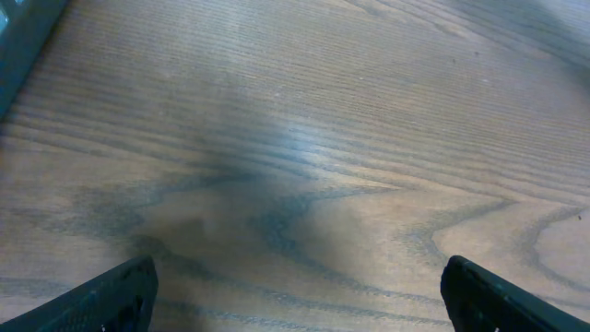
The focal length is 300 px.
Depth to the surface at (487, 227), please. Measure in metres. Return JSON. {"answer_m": 0.234}
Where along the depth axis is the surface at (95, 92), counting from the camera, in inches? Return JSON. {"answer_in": 7.3}
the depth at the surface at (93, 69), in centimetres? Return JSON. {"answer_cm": 18.9}
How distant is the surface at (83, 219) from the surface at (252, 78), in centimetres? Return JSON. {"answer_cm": 13.8}
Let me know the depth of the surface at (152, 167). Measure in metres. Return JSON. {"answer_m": 0.178}
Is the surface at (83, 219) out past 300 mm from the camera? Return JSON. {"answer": false}
